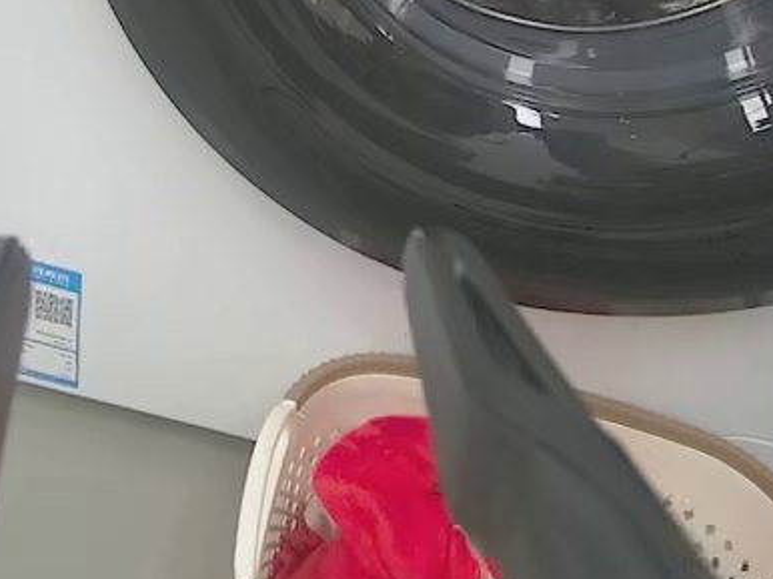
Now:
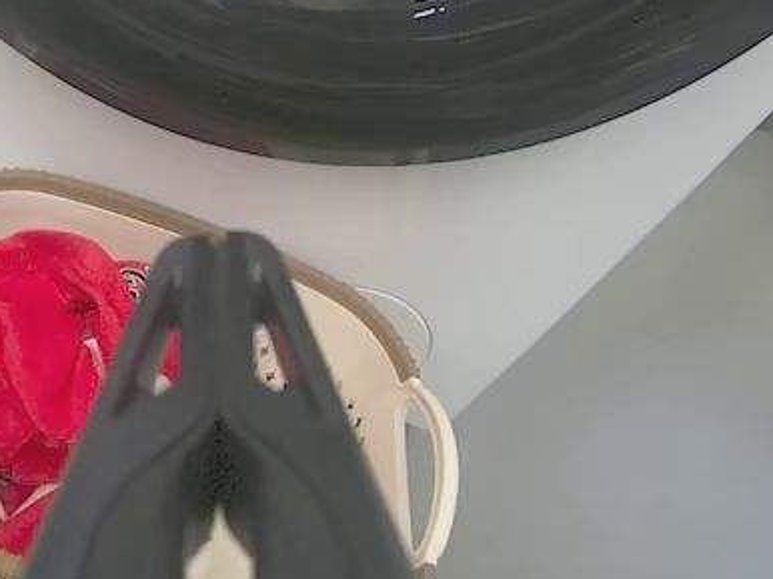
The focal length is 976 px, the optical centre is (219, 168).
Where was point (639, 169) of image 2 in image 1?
out of view
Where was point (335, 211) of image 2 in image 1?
[689, 361]
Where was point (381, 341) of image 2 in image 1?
[768, 493]
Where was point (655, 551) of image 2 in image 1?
out of view
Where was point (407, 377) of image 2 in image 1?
out of view
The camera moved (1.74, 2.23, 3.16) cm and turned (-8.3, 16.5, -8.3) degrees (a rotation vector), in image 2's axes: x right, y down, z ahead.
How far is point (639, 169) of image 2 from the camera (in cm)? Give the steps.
Same point in image 1: out of view, so can't triangulate
Depth by eye: about 52.7 cm
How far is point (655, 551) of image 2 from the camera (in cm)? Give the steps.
Same point in image 1: out of view, so can't triangulate
Depth by eye: about 78.7 cm
